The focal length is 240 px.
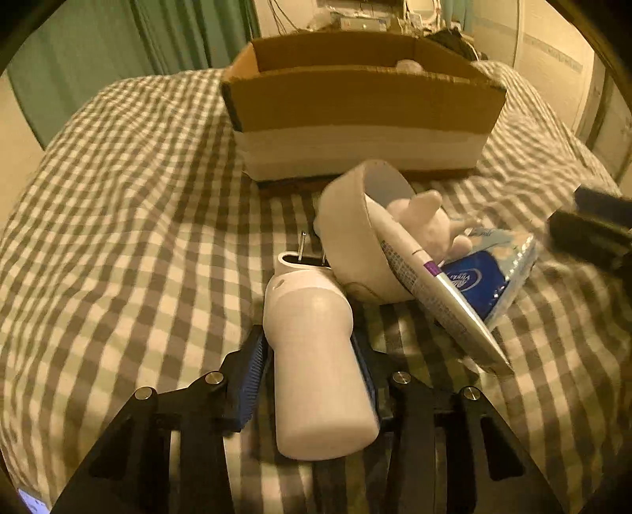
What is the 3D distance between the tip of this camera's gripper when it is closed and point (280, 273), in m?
0.037

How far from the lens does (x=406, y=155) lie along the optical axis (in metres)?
0.167

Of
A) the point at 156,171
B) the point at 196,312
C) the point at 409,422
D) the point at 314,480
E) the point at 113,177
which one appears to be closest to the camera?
the point at 409,422

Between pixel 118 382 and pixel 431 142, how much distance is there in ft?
0.801

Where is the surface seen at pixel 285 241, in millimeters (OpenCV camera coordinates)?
(-15, -22, 179)

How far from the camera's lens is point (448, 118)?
13.2 cm

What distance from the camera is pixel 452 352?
0.104 metres

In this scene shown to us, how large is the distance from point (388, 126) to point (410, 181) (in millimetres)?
67

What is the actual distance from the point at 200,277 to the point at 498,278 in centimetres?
16.7

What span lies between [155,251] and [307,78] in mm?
137

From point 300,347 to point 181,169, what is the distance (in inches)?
8.77

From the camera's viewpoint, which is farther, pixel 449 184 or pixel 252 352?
pixel 449 184

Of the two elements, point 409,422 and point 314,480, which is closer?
point 409,422

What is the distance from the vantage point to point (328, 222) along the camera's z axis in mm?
114

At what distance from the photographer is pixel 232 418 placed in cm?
6.2

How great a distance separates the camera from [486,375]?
86mm

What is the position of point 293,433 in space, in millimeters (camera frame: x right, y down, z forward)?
(-4, 50, 63)

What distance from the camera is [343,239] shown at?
0.355ft

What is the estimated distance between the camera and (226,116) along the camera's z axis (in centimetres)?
26.2

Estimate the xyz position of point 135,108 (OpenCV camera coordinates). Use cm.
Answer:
(-23.7, -22.6, 21.6)

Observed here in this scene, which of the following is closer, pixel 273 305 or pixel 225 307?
pixel 273 305

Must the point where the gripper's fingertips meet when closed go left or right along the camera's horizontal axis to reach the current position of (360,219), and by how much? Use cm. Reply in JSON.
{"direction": "right", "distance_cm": 2.4}

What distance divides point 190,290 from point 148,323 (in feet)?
0.108

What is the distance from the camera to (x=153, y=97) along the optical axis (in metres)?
0.231

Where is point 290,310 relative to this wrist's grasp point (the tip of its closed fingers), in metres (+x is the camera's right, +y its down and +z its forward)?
(-0.006, -0.018, -0.028)

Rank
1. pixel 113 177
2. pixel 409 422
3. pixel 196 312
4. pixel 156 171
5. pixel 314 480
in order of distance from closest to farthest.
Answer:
pixel 409 422 → pixel 314 480 → pixel 196 312 → pixel 113 177 → pixel 156 171

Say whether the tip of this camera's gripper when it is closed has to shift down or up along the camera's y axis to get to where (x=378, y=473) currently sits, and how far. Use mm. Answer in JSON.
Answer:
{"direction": "down", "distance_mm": 49}
